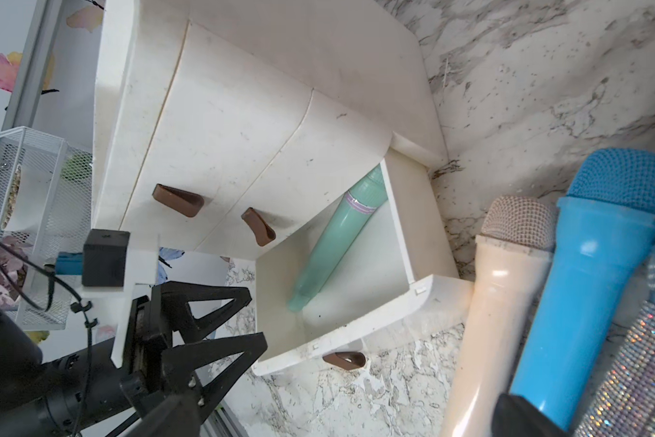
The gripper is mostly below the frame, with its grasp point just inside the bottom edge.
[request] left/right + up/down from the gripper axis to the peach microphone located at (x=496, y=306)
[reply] 0.104 m to the right, 0.047 m down
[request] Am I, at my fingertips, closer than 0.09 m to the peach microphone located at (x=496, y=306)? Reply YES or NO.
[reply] NO
